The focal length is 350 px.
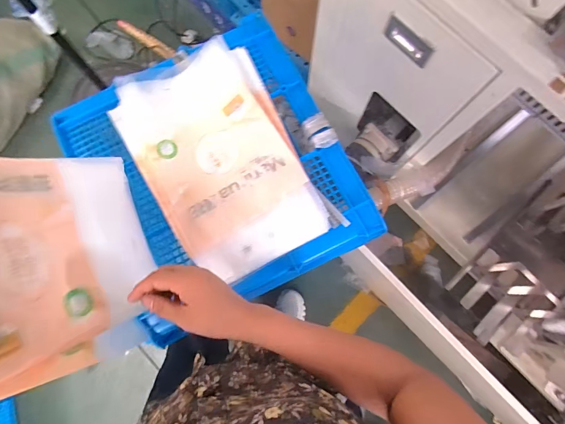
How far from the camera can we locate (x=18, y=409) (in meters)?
1.271

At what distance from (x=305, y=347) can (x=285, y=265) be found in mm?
258

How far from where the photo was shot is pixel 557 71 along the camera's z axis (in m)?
0.557

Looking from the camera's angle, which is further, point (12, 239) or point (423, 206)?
point (423, 206)

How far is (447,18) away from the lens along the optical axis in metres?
0.613

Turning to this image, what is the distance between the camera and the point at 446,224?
1257mm

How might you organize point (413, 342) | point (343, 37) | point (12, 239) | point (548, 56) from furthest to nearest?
point (413, 342), point (343, 37), point (548, 56), point (12, 239)

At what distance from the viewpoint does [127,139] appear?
0.643m

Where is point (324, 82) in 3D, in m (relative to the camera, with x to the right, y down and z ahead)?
(0.132, -0.407, 1.094)

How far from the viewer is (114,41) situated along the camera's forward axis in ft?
4.974

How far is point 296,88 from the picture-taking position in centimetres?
72.2

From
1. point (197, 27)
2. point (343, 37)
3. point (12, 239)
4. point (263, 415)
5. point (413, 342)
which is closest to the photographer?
point (263, 415)

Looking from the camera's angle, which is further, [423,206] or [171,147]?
[423,206]

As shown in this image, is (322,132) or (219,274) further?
(322,132)

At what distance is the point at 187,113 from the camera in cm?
66.5

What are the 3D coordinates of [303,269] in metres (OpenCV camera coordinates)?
(0.040, 0.111, 0.666)

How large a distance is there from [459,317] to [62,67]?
1.928 meters

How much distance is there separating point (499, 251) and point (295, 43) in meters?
0.915

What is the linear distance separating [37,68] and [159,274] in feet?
4.863

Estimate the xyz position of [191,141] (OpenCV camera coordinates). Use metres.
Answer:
(-0.171, -0.133, 0.655)

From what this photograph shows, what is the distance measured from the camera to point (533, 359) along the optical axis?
3.516 ft

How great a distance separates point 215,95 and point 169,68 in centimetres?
11.6

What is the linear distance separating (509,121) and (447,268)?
0.569 m
